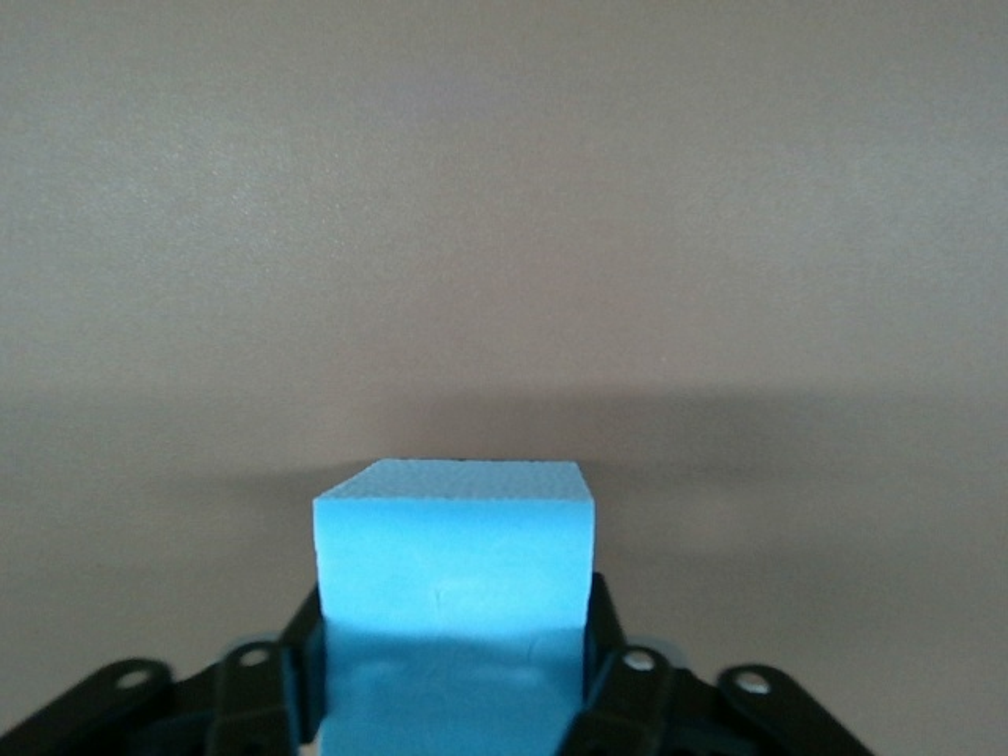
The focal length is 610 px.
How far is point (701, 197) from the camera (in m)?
0.181
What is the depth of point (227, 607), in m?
0.187
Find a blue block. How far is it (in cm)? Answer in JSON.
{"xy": [457, 563], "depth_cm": 12.5}
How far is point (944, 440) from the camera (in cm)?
19.2
